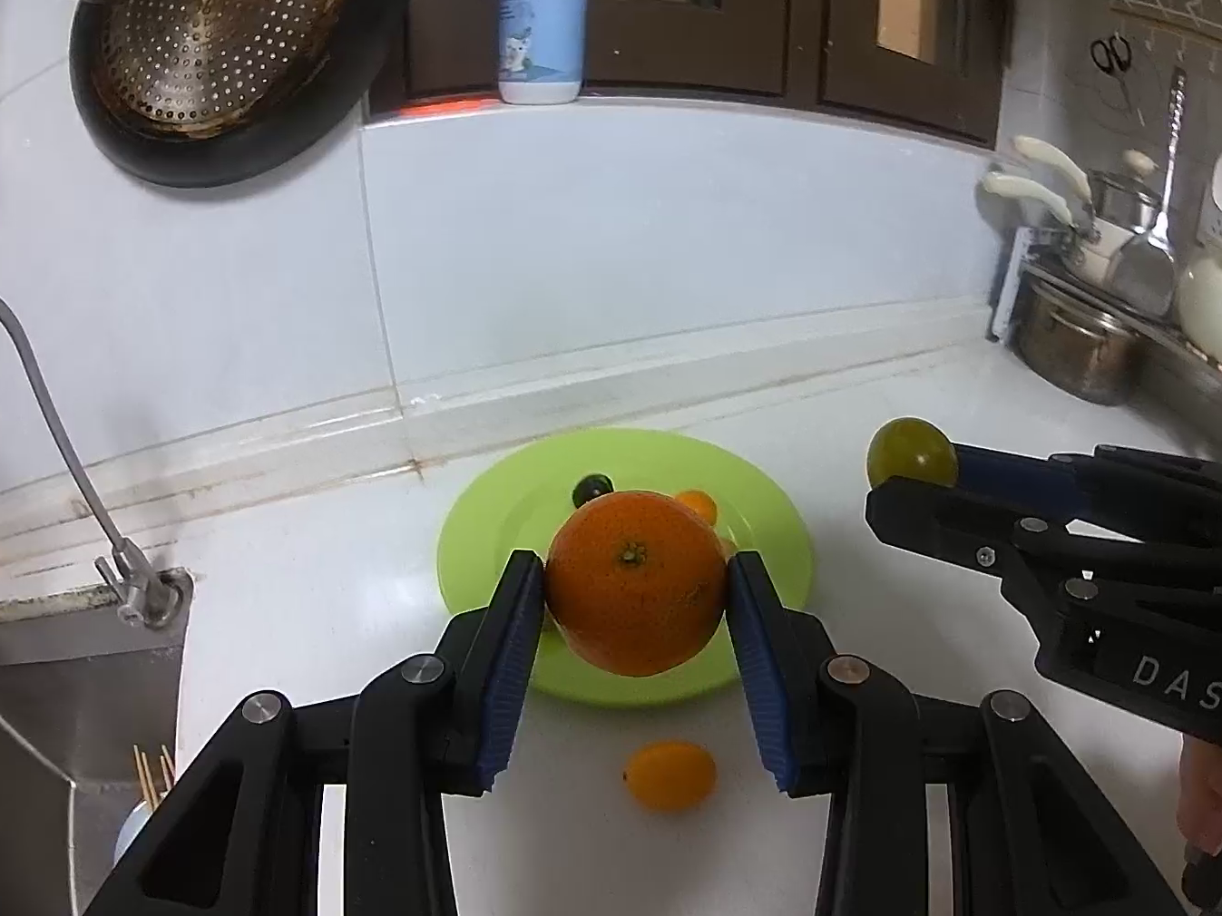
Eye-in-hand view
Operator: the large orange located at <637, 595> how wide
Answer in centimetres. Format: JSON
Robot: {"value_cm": 3.8}
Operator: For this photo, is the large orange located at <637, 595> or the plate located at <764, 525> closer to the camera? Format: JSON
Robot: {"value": "large orange"}
